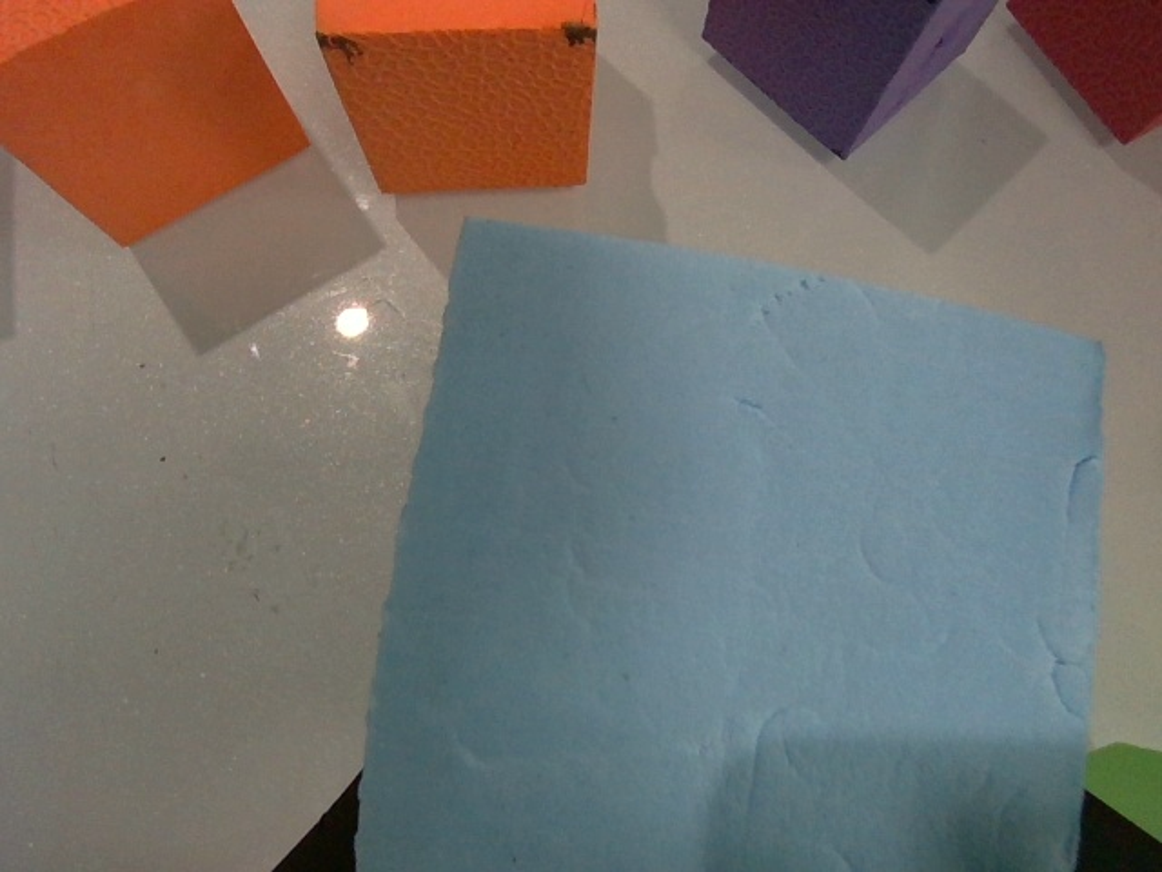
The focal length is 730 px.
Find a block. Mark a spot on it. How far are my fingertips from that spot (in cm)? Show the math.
Where the fingertips would meet: at (643, 599), depth ≈ 10.2 cm
Block: at (465, 95), depth ≈ 16.8 cm
Forward = object depth - fingertip depth = 16.8 - 10.2 = 6.6 cm
Right of the fingertips ≈ -3.6 cm
Down from the fingertips ≈ -10.3 cm
Straight-line distance = sqrt(forward^2 + right^2 + down^2) = sqrt(6.6^2 + (-3.6)^2 + (-10.3)^2) = 12.8 cm
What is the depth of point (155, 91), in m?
0.166
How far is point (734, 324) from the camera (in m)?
0.068
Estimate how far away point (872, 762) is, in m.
0.060
